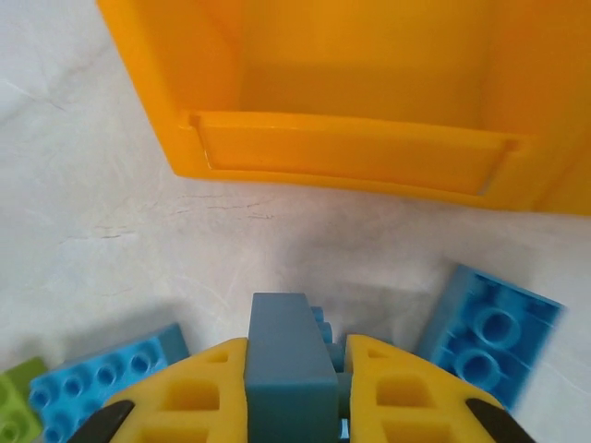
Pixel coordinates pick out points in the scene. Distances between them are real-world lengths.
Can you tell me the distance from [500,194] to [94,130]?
0.17 metres

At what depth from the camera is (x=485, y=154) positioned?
4.03 inches

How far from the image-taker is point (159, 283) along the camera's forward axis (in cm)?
16.5

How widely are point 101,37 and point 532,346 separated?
0.22 m

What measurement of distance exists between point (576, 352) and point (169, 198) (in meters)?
0.18

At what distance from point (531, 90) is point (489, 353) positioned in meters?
0.09

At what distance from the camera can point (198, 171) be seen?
127 mm

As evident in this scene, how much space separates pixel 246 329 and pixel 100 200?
9.0 centimetres

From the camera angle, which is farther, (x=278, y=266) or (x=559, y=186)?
(x=278, y=266)

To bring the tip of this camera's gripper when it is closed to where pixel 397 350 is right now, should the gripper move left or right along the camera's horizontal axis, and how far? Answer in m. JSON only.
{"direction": "right", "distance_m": 0.022}

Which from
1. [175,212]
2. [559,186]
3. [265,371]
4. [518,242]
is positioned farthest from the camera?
[175,212]

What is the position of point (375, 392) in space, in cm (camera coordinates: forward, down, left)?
(6.7, 3.2, -1.6)

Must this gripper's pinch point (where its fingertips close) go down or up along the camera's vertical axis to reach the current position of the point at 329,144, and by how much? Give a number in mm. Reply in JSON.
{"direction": "up", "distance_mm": 59}

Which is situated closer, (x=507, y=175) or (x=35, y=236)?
(x=507, y=175)

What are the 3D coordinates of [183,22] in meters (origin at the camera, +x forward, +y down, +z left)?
(0.105, -0.059, 0.032)

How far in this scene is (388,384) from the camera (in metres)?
0.07

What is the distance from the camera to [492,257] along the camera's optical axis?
0.14 metres

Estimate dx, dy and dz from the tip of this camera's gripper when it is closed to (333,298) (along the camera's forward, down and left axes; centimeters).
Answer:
(6.0, -0.3, -1.6)

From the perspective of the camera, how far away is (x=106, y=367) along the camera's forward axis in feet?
0.48

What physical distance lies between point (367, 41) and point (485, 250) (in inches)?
3.80

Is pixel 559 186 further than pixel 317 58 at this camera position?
No

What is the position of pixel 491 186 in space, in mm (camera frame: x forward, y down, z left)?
(109, -11, -61)

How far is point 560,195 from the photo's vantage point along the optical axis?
0.11m

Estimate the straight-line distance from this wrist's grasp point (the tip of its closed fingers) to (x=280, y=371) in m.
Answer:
0.02

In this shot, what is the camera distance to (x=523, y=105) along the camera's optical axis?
10.5cm

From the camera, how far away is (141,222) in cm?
16.5

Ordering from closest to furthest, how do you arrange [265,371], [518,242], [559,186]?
[265,371]
[559,186]
[518,242]
